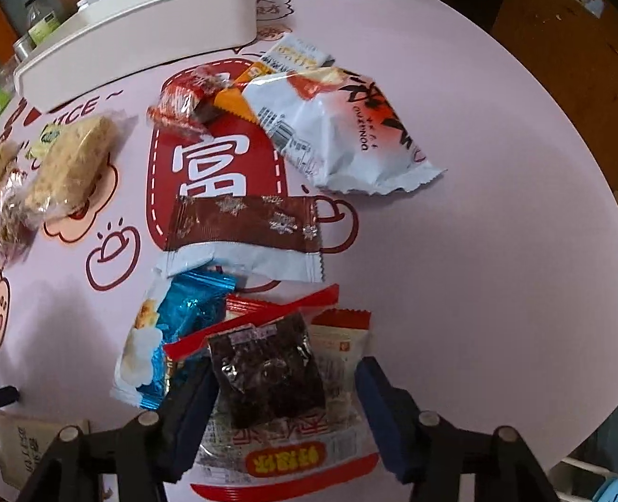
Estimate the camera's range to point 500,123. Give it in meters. Approximately 0.219 m.
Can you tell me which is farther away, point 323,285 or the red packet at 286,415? Point 323,285 is the more distant one.
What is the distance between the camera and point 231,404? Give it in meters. Point 231,404 sits about 0.092 m away.
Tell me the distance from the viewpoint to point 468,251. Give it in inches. 6.3 in from the camera.
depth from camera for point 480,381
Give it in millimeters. Somewhere near 131 mm.
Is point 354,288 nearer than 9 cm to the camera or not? Nope
